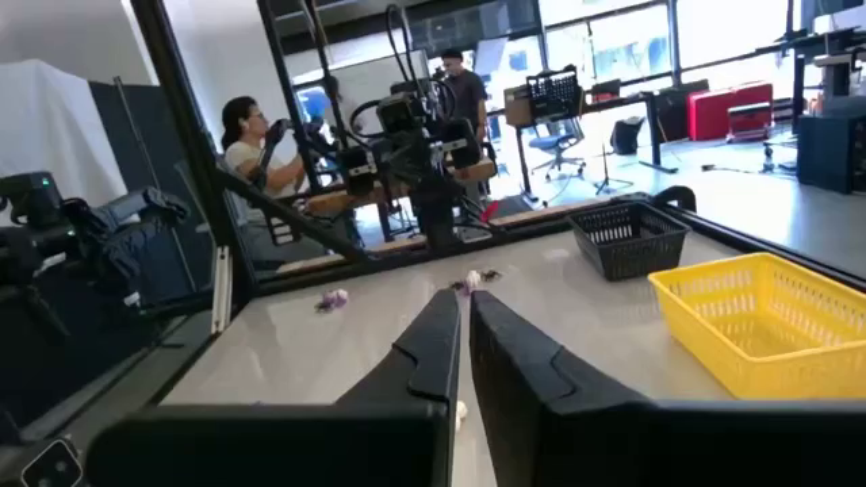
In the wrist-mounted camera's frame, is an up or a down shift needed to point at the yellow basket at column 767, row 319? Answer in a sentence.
To face the yellow basket head-on, the arm should shift in its camera frame down.

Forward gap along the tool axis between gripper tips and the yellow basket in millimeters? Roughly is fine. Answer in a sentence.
The yellow basket lies ahead of the gripper tips, along the gripper axis, by 235 mm.

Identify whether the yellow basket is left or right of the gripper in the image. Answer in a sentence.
The lateral correction needed for the yellow basket is to the right.

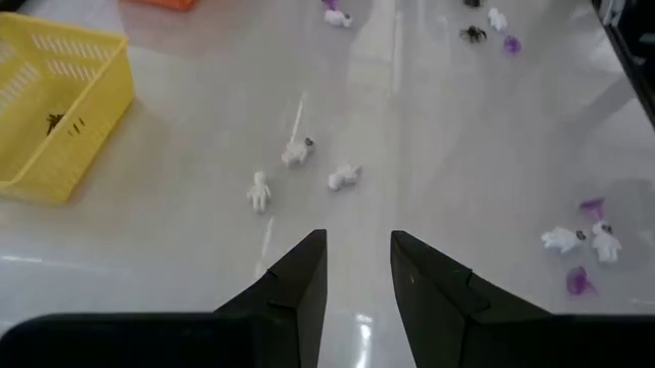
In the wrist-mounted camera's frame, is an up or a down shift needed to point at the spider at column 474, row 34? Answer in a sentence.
To face the spider at column 474, row 34 head-on, the arm should shift in its camera frame up.

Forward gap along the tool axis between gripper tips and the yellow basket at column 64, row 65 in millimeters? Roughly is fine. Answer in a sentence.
The yellow basket lies ahead of the gripper tips, along the gripper axis, by 229 mm.

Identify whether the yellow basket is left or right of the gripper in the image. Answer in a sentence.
The lateral correction needed for the yellow basket is to the left.

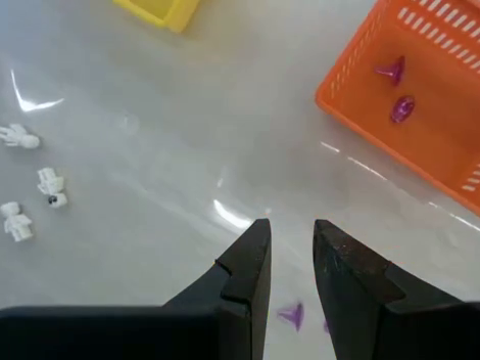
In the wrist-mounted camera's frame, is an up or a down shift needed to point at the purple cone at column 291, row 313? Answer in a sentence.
To face the purple cone at column 291, row 313 head-on, the arm should shift in its camera frame down.

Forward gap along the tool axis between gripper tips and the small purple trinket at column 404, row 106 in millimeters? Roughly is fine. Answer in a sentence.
The small purple trinket at column 404, row 106 lies ahead of the gripper tips, along the gripper axis, by 178 mm.

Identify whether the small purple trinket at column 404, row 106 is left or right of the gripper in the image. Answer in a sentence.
The lateral correction needed for the small purple trinket at column 404, row 106 is to the right.

